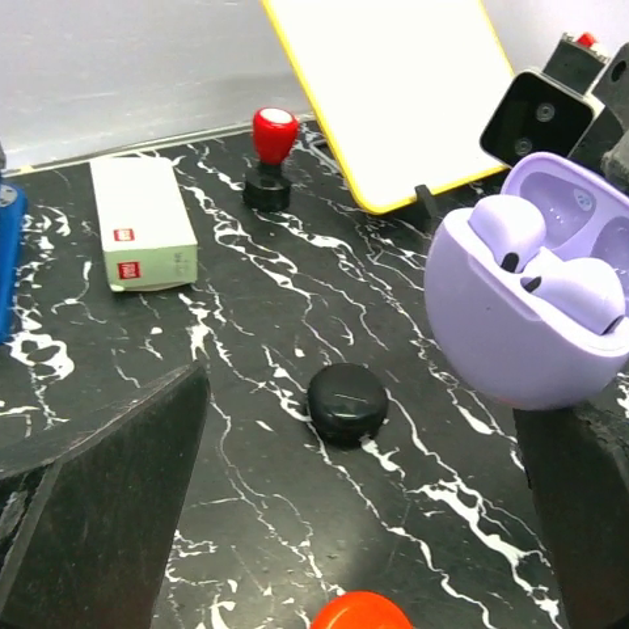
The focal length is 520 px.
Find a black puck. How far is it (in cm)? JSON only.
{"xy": [347, 401], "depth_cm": 29.3}
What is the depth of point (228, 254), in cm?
38.6
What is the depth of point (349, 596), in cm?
22.4
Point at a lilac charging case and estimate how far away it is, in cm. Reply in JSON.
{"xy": [531, 343], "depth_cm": 10.1}
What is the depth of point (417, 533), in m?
0.27
